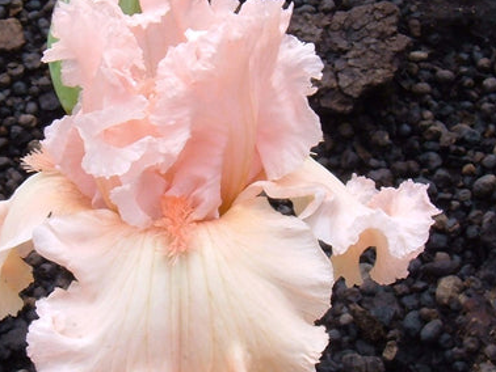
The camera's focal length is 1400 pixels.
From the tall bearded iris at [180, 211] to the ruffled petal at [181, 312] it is 38mm.
